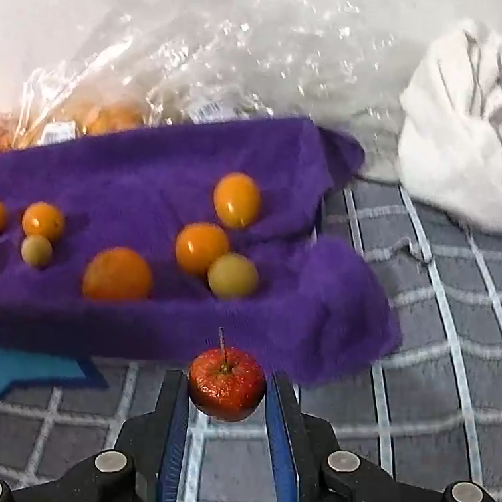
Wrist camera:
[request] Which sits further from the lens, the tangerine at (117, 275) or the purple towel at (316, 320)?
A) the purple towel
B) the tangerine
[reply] B
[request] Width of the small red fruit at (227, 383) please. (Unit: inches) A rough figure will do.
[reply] 1 inch.
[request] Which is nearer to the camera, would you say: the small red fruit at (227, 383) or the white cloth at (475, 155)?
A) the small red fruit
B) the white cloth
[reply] A
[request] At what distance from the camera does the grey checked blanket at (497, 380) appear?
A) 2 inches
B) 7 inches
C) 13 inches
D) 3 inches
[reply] B
